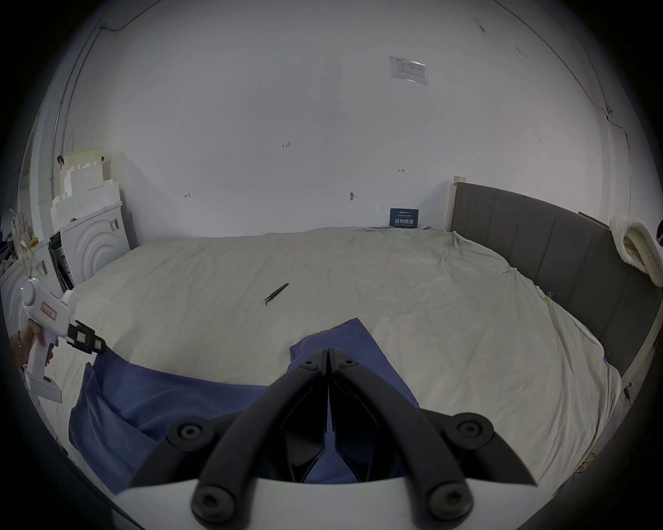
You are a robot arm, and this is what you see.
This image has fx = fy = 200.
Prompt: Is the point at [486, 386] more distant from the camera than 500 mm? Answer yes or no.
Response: No

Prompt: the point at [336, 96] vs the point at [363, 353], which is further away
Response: The point at [336, 96]

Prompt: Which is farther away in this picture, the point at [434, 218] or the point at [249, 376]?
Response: The point at [434, 218]

